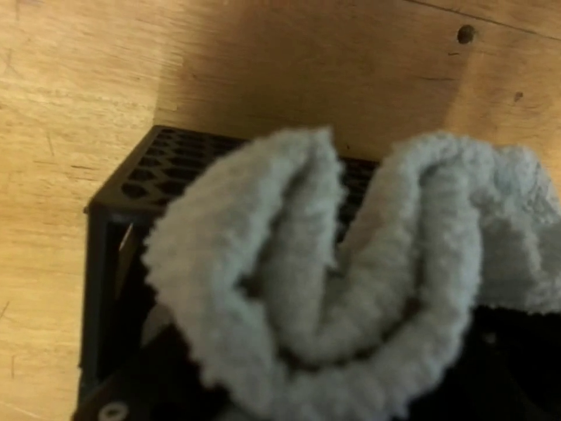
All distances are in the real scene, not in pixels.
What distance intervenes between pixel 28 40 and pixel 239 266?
19.5 centimetres

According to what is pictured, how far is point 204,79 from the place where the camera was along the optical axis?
0.22 meters

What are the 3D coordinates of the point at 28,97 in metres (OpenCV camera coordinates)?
(-0.125, -0.056, 0.209)

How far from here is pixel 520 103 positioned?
0.819 ft

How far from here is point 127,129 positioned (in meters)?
0.22

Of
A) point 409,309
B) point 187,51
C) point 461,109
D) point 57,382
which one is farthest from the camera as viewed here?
point 57,382

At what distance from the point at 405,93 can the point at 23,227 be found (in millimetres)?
222

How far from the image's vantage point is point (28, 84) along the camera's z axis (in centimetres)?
20.7

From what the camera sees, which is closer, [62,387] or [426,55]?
[426,55]

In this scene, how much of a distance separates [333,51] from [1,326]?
0.25 metres

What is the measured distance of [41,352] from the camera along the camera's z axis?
0.26m

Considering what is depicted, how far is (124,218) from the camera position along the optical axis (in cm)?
10.5

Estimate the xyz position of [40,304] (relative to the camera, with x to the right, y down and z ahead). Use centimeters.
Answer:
(-14.2, 5.5, 24.7)

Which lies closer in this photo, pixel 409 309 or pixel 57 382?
pixel 409 309

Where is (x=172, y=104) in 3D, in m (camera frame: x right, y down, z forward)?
(-0.056, -0.055, 0.220)

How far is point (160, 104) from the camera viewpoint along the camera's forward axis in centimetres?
21.9

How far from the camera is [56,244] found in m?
0.24

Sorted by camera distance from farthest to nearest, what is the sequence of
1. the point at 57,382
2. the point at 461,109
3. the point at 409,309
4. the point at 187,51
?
the point at 57,382 > the point at 461,109 > the point at 187,51 > the point at 409,309

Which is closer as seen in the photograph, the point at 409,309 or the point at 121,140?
the point at 409,309

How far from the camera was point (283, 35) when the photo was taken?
21.7 centimetres

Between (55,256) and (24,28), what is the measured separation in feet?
0.39

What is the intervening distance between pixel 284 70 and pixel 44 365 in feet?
0.75

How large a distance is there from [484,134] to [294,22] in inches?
5.00
